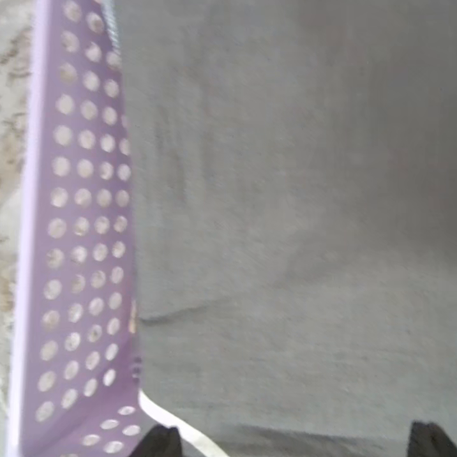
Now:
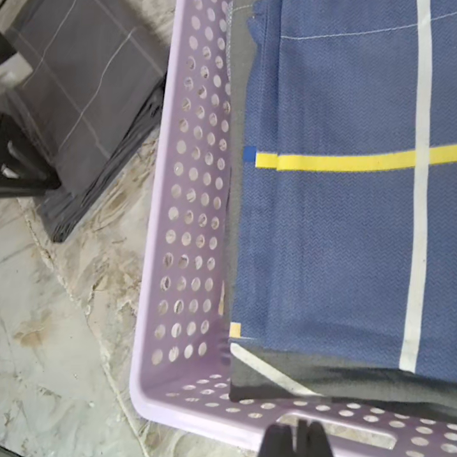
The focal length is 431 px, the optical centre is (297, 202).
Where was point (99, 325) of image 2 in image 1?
out of view
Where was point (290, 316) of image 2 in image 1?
[220, 371]
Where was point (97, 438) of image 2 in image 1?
out of view
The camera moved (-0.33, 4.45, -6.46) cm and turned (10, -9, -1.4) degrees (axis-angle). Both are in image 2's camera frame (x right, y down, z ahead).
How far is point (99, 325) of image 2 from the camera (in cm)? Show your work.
In image 1: out of view, so can't triangulate
Estimated depth ≈ 39.5 cm
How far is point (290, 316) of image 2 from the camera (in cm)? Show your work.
In image 1: (220, 371)
Lens distortion: small, but non-square pixels can throw off triangulation
Estimated depth ≈ 25.2 cm
